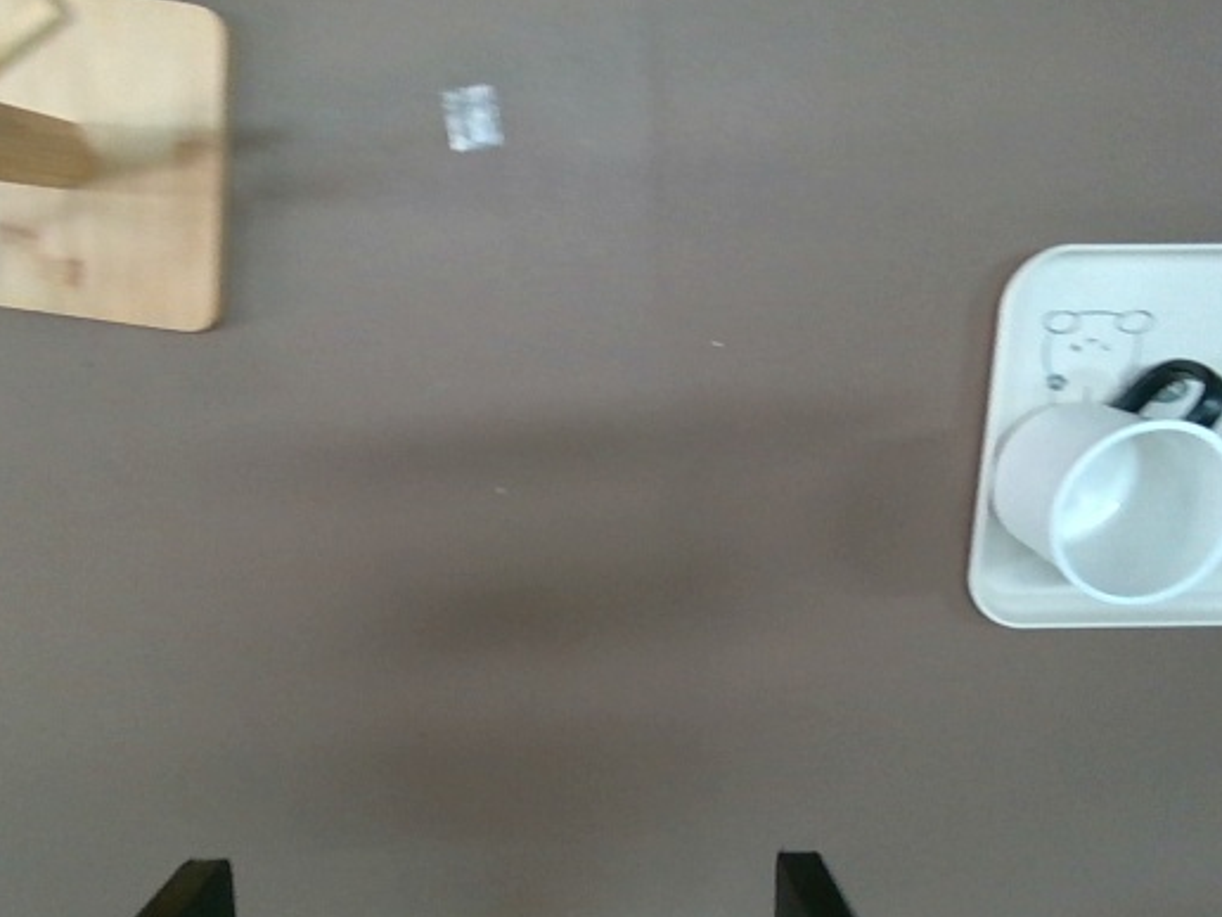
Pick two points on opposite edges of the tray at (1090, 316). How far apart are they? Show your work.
Actual size ~ 22.5 cm
Edges: (1143, 245), (1143, 626)
Apparent size = 626 - 245 = 381 px
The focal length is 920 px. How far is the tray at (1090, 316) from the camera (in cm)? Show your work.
Depth = focal length * actual size / apparent size = 920 * 22.5 / 381 = 54.3 cm
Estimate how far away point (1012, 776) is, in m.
0.58
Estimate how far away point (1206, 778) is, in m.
0.59
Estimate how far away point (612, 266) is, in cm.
49.2
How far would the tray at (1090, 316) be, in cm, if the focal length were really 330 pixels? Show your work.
Depth = focal length * actual size / apparent size = 330 * 22.5 / 381 = 19.5 cm
